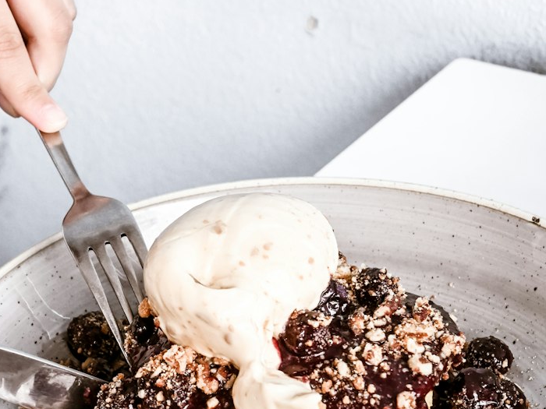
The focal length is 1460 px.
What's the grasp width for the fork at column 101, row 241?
~29 mm
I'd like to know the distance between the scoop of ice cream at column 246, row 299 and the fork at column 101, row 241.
~98 mm
